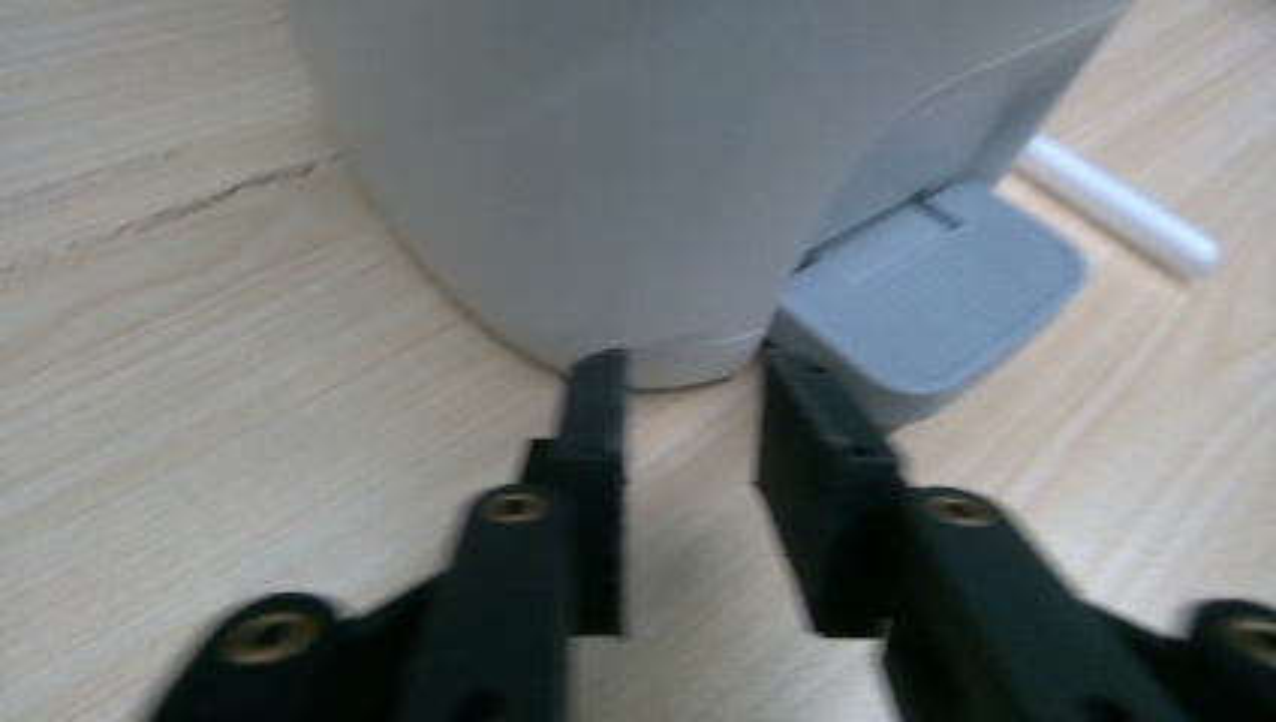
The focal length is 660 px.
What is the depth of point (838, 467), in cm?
7.3
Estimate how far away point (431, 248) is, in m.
0.15
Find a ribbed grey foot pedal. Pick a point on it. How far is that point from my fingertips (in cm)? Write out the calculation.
Where the fingertips would meet: at (694, 404), depth ≈ 11.4 cm
Ribbed grey foot pedal: at (937, 287), depth ≈ 13.8 cm
Ahead = object depth - fingertip depth = 13.8 - 11.4 = 2.4 cm
Right of the fingertips ≈ 5.4 cm
Down from the fingertips ≈ -2.3 cm
Straight-line distance = √(ahead² + right² + down²) = √(2.4² + 5.4² + (-2.3)²) = 6.3 cm
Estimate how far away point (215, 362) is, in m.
0.15
